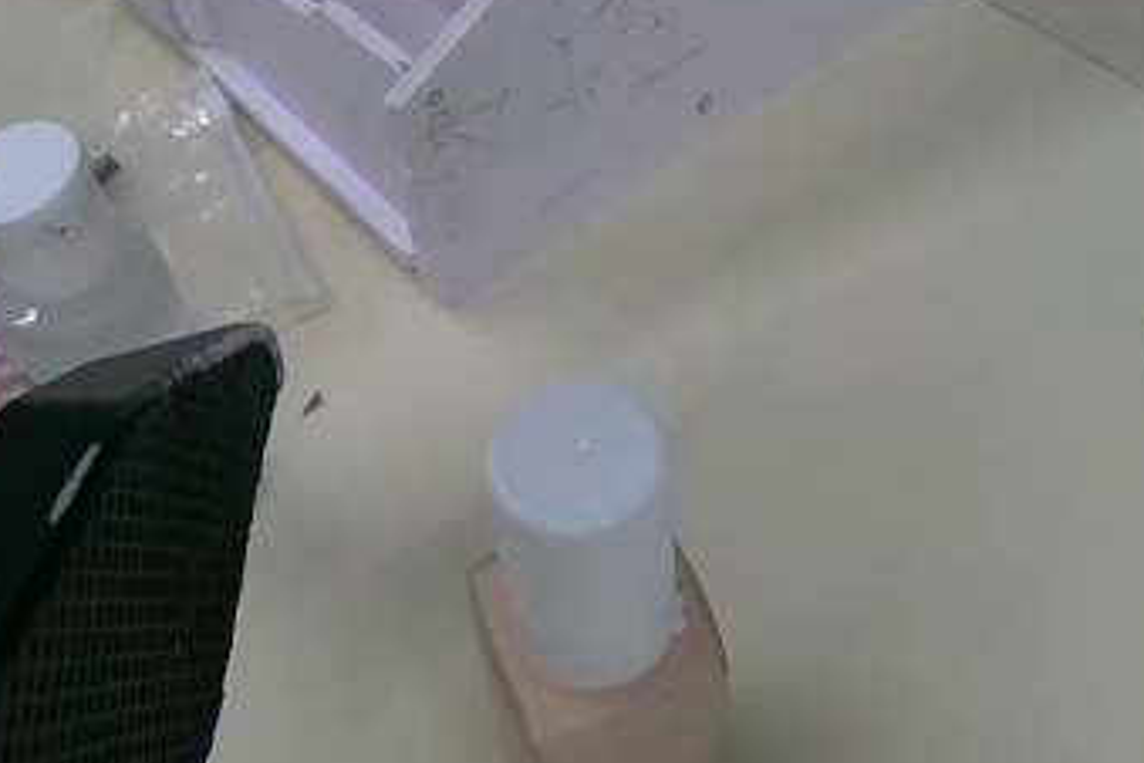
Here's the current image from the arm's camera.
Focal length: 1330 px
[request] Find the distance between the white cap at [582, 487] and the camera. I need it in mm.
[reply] Approximately 161 mm
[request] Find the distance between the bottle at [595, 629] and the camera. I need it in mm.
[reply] Approximately 173 mm
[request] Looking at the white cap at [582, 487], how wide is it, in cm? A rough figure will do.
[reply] Approximately 2 cm
